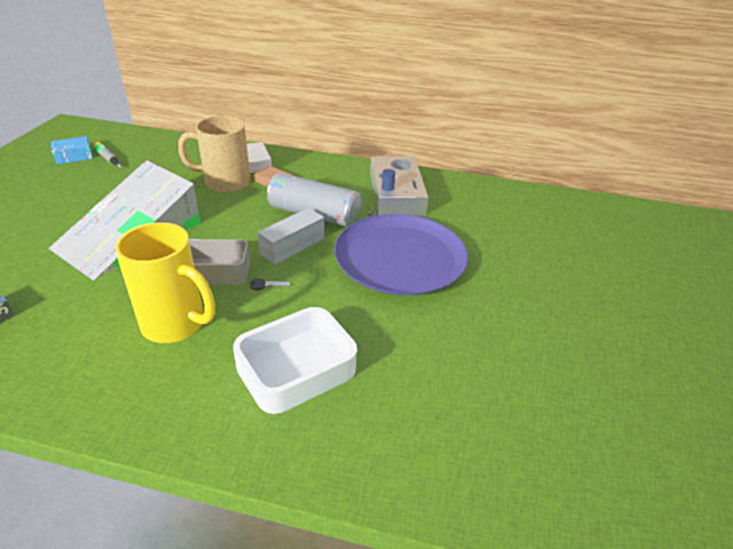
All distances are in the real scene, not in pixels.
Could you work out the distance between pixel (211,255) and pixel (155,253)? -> about 0.118 m
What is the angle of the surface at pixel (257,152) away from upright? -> about 90°
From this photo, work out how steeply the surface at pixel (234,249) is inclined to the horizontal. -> about 90°
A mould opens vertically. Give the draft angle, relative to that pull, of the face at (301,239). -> about 0°
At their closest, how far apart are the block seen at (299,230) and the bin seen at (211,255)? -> about 0.020 m
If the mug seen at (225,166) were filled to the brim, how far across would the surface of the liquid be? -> about 0.069 m
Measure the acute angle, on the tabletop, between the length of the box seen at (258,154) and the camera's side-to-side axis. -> about 70°
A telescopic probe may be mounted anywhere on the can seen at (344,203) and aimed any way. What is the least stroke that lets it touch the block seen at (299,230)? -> about 0.012 m
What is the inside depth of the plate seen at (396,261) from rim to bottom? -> about 0.013 m
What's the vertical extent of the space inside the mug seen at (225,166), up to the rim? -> about 0.090 m
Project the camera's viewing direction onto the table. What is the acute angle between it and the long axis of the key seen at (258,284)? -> about 87°
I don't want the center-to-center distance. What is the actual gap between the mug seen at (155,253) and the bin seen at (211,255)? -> about 0.030 m
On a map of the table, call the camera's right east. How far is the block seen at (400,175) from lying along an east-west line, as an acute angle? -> about 85°
